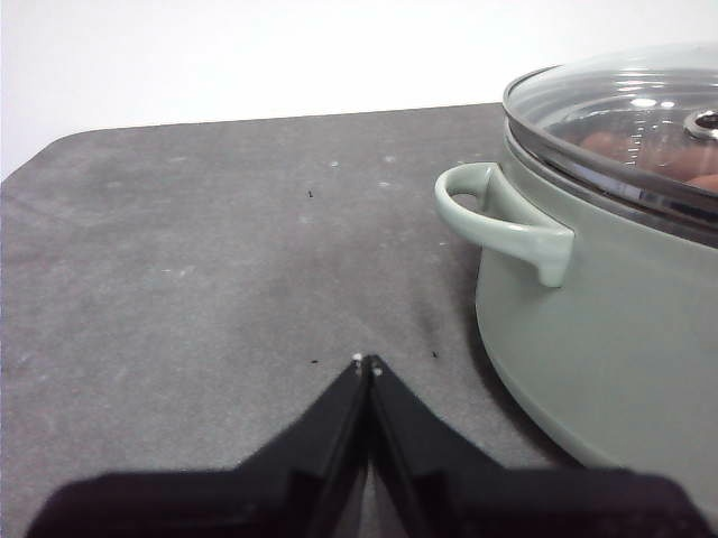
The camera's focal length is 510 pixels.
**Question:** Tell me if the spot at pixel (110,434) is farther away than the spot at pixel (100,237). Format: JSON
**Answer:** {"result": false}

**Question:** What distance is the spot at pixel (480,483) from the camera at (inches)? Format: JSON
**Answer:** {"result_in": 2.2}

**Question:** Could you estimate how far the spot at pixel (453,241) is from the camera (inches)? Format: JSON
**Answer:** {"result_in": 16.7}

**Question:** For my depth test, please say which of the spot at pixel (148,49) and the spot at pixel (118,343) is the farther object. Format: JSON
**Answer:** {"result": "spot at pixel (148,49)"}

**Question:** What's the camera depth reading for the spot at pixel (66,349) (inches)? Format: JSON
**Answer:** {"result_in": 12.9}

